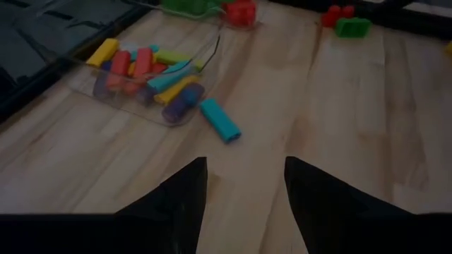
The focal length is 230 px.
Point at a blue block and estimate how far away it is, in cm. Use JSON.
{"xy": [224, 126], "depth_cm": 31.9}
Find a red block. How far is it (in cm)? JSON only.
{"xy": [121, 58], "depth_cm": 36.8}
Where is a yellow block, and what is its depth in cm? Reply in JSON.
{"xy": [164, 98], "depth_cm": 34.1}
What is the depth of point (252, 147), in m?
0.317
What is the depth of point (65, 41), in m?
0.387
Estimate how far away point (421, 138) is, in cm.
34.1
